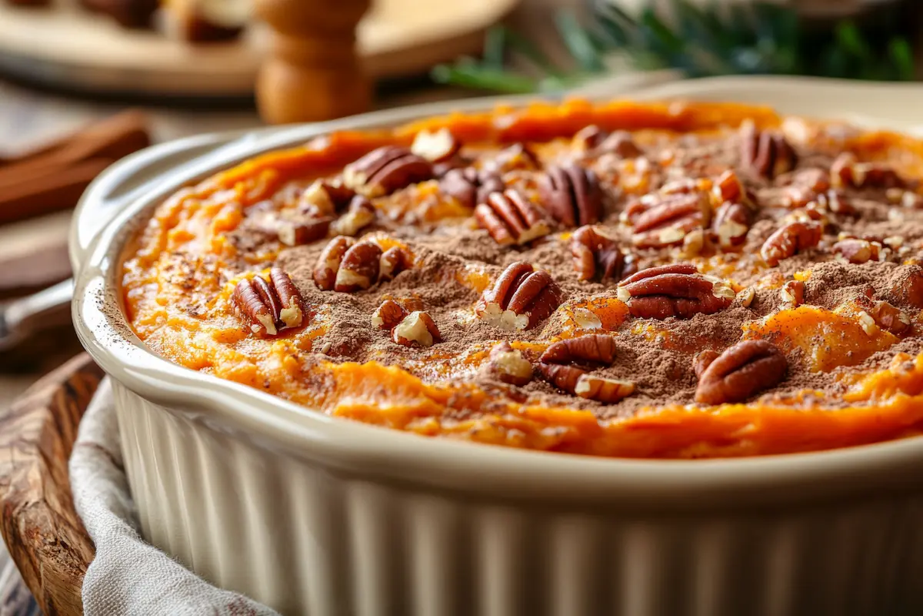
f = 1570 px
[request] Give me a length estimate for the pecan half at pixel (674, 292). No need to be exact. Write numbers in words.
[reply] Three centimetres
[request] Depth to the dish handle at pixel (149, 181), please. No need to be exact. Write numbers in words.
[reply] Forty-nine centimetres
